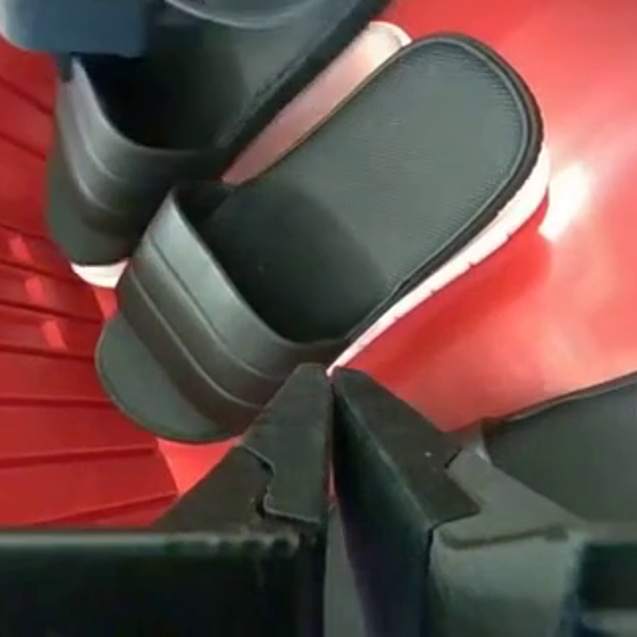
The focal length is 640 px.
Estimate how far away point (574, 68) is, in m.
0.35
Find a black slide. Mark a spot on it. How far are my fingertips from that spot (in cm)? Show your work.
Where the fingertips would meet: at (339, 399), depth ≈ 11.0 cm
Black slide: at (285, 262), depth ≈ 29.3 cm
Forward = object depth - fingertip depth = 29.3 - 11.0 = 18.3 cm
Right of the fingertips ≈ -0.7 cm
Down from the fingertips ≈ -3.0 cm
Distance = sqrt(forward^2 + right^2 + down^2) = sqrt(18.3^2 + (-0.7)^2 + (-3.0)^2) = 18.6 cm
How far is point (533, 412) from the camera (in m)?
0.31
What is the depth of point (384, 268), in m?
0.28
